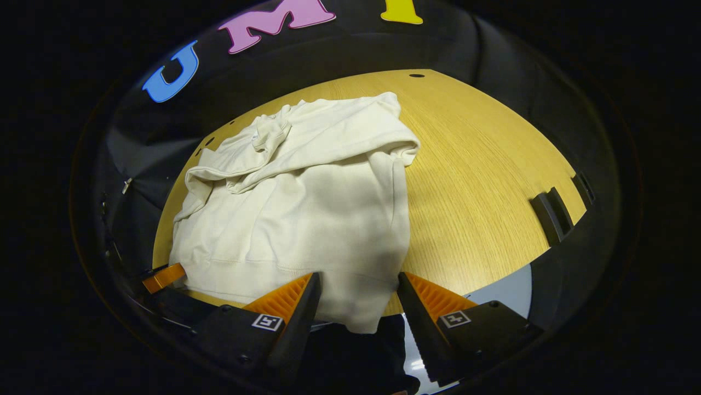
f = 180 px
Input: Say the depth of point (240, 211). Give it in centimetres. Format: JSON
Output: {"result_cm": 21.3}
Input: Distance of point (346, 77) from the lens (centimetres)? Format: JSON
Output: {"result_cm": 53.0}
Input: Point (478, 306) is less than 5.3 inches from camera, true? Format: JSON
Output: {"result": true}
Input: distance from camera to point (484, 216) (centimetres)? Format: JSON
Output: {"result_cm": 15.3}
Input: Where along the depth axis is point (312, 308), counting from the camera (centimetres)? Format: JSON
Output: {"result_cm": 10.9}
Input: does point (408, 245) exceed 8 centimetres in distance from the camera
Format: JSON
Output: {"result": true}
